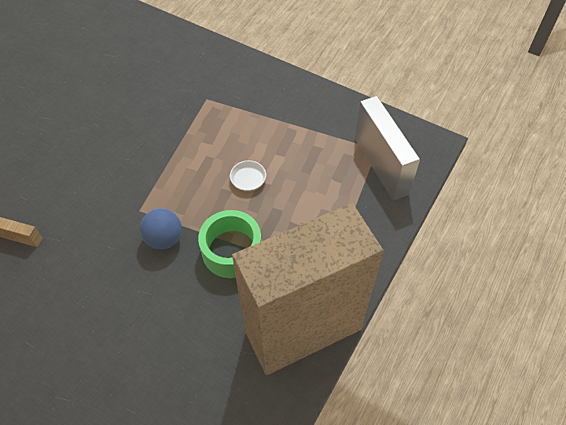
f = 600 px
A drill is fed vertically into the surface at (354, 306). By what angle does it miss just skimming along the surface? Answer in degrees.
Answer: 0
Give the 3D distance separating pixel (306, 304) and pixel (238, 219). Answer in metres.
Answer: 0.29
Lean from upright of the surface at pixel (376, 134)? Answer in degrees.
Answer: 0
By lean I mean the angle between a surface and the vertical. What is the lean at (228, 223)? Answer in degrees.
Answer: 0
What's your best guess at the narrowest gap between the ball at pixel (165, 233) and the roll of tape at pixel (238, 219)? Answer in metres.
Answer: 0.03
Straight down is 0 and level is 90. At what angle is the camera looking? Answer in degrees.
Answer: 32
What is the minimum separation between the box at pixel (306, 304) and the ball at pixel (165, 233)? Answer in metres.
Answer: 0.18
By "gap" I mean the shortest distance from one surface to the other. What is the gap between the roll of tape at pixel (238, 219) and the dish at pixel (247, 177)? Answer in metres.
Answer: 0.06
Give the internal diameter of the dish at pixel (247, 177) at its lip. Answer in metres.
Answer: 0.06
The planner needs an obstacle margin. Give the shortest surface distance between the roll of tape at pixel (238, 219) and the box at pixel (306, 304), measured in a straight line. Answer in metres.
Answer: 0.09
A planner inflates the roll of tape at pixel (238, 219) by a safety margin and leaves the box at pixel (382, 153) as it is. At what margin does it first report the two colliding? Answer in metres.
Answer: 0.24
